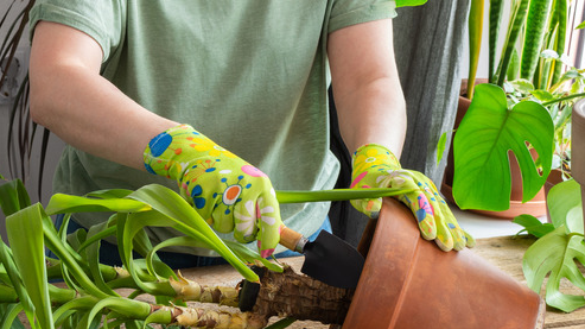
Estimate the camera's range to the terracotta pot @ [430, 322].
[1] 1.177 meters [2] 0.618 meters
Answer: 1
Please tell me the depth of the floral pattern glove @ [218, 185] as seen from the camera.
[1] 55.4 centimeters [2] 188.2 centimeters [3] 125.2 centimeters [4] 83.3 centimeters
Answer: 3
